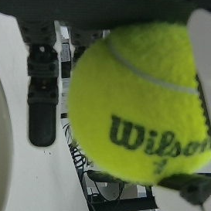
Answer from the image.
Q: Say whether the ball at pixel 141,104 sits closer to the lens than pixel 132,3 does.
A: Nope.
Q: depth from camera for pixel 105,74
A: Looks like 115 mm.
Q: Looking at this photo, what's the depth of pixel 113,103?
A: 115 mm.
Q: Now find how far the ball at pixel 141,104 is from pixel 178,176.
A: The distance is about 31 mm.
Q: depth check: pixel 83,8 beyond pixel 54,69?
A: Nope.
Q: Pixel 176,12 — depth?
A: The depth is 98 mm.
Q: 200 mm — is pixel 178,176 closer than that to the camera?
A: Yep.
